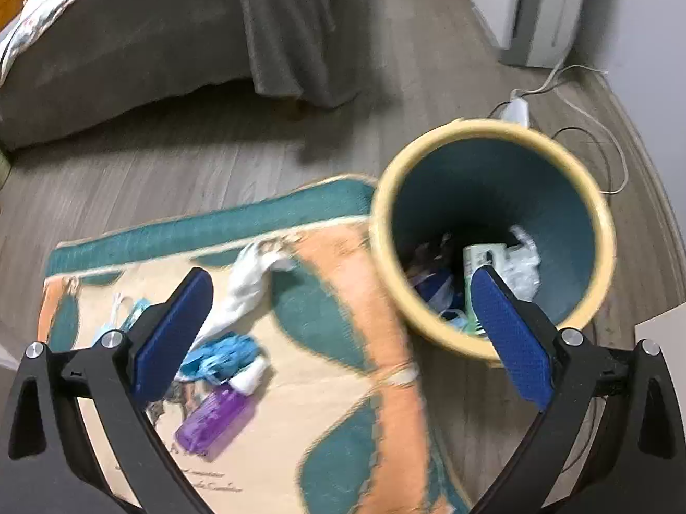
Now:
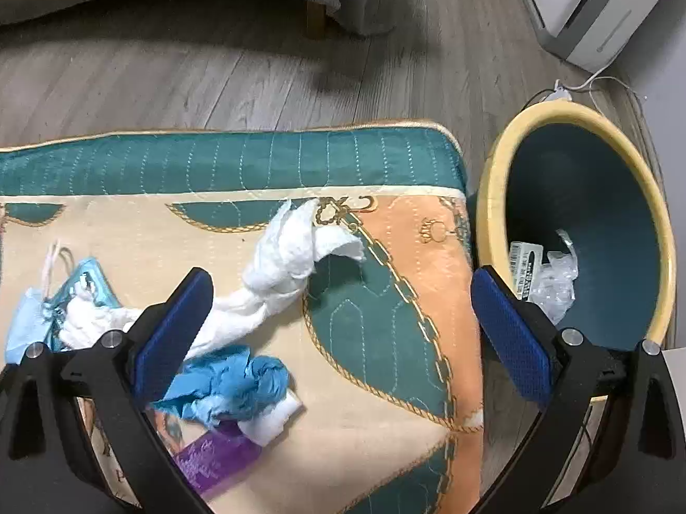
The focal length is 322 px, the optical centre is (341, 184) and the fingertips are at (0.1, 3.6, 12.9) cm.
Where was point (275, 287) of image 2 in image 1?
[243, 291]
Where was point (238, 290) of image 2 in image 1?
[226, 297]
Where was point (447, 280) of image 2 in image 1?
[357, 277]
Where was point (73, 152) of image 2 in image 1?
[124, 238]
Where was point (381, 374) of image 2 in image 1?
[319, 343]
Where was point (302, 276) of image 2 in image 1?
[255, 282]
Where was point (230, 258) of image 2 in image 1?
[225, 283]
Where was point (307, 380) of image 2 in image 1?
[275, 352]
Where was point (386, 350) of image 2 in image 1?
[320, 327]
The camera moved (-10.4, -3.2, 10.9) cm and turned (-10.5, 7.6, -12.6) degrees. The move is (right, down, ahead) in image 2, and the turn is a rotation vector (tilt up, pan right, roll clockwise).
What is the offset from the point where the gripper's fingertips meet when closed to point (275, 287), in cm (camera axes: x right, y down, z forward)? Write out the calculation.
Match in image 1: (243, 291)
Lens distortion: too large to triangulate
Estimated depth ≈ 16.0 cm
Right of the camera ≈ -3.4 cm
Down from the camera ≈ 5.4 cm
Offset = (right, down, depth) − fingertips = (-3.4, 5.4, 16.0) − (0.1, 3.6, 12.9) = (-3.5, 1.8, 3.1) cm
Between the fingers? no
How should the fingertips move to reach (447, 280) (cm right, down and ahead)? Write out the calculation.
Match in image 1: (357, 277)
Lens distortion: small
Without the rotation = (357, 277) rotated by (10.5, -7.6, 12.6) degrees = (301, 213)
Parallax in x = 301 − 447 = -146 px
Pixels from centre = 301 − 341 = -40 px
Depth = (focal length × move right − pixels from centre × move ahead) / parallax = (322 × (-10.4) − (-40) × 10.9) / (-146) = (-3348.8 − (-436)) / (-146) = -2912.8 / (-146) = 20.0 cm
Right of the camera ≈ 7.1 cm
Down from the camera ≈ 6.4 cm
Offset = (right, down, depth) − fingertips = (7.1, 6.4, 20.0) − (0.1, 3.6, 12.9) = (7.0, 2.8, 7.1) cm
Between the fingers? no
